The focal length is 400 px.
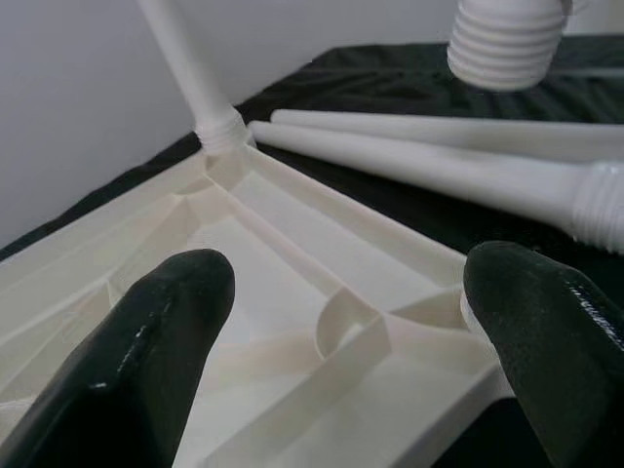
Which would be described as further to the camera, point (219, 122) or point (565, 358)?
point (219, 122)

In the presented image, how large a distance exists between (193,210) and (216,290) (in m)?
0.276

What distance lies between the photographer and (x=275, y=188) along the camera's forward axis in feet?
1.150

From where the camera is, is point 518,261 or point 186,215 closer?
point 518,261

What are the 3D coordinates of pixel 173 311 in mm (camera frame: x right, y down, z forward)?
(-25, 14, 70)

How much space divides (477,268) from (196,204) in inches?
11.77

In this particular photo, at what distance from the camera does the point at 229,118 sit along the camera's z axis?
0.352 metres

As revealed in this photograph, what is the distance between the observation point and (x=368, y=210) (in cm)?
24.6

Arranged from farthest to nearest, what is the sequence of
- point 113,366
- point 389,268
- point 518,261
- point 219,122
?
point 219,122
point 389,268
point 518,261
point 113,366

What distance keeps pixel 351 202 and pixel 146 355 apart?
0.207 meters

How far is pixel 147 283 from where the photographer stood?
0.075 m

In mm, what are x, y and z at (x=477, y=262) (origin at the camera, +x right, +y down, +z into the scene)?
(40, 7, 97)

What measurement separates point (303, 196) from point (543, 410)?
0.252 metres

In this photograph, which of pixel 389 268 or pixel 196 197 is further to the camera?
pixel 196 197

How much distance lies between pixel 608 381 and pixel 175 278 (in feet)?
0.244

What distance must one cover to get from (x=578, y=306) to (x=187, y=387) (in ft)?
0.237

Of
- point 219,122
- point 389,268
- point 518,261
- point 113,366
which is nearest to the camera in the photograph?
point 113,366

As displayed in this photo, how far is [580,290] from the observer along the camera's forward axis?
6.9 cm

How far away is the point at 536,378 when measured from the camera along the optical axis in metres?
0.077

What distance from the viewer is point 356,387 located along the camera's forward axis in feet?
0.588

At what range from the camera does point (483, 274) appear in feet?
0.310

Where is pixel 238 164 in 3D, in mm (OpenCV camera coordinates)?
(-70, -64, 360)

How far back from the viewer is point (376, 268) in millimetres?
233
